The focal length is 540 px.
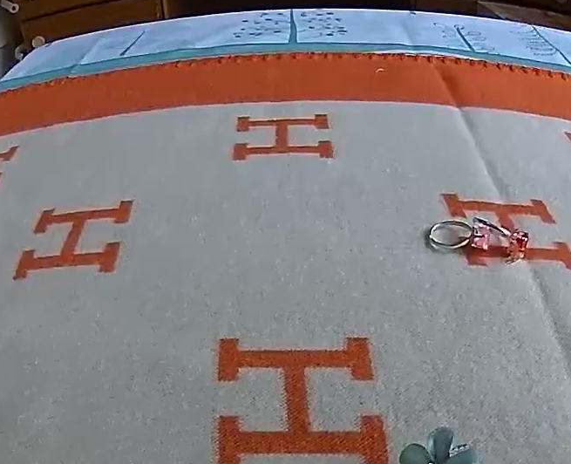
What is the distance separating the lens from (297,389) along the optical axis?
0.147 m

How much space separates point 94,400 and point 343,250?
99 millimetres

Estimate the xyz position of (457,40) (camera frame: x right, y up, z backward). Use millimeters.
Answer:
(126, 155, -386)

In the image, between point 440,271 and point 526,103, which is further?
point 526,103

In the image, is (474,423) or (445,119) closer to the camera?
(474,423)

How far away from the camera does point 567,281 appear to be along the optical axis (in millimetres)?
177

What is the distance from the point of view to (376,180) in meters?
0.227

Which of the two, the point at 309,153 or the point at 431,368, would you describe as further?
the point at 309,153

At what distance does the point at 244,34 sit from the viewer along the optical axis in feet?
1.304

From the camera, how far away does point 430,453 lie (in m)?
0.127

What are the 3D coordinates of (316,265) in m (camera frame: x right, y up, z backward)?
(0.011, -0.012, -0.187)

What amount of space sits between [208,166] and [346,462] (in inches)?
6.07

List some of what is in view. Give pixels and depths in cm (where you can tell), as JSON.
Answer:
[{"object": "blanket", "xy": [124, 457], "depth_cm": 13.4}, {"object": "red-stoned ring", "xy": [478, 235]}]

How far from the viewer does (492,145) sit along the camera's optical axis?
252 millimetres

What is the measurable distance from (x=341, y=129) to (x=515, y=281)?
12.1 centimetres

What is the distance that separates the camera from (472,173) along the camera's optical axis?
231mm

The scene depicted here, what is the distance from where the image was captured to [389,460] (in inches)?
5.04

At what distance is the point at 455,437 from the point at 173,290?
0.344ft
